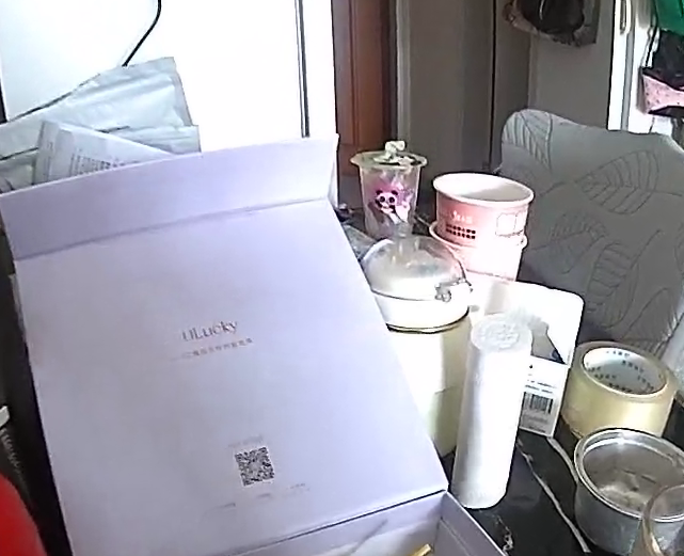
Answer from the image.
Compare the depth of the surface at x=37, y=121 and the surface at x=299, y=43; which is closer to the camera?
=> surface at x=37, y=121
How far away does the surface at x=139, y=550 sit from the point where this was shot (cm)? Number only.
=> 31.6
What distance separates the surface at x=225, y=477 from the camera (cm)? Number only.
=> 35.0
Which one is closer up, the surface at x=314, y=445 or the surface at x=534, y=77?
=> surface at x=314, y=445
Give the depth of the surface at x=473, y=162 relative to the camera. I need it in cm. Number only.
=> 331.8
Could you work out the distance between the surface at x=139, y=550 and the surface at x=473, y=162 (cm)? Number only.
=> 319.2
